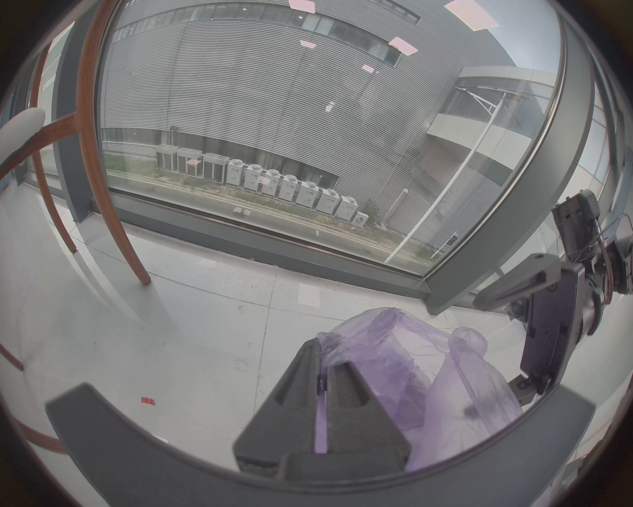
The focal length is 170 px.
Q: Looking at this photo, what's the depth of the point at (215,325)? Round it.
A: around 33 centimeters
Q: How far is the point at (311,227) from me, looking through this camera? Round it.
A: around 51 centimeters
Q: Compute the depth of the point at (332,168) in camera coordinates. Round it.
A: around 41 centimeters
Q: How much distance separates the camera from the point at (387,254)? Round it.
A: around 58 centimeters
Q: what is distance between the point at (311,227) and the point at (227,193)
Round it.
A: around 26 centimeters
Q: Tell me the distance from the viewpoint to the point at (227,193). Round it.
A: around 44 centimeters
